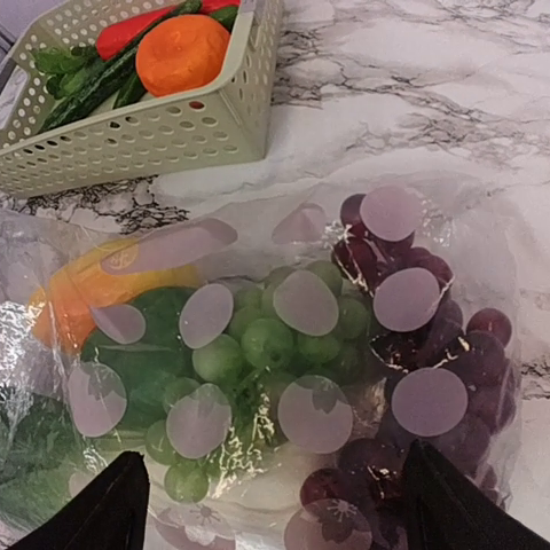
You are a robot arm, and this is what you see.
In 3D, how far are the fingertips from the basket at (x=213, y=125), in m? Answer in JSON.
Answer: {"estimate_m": 0.187}
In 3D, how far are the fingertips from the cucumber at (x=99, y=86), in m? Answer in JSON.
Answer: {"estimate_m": 0.356}
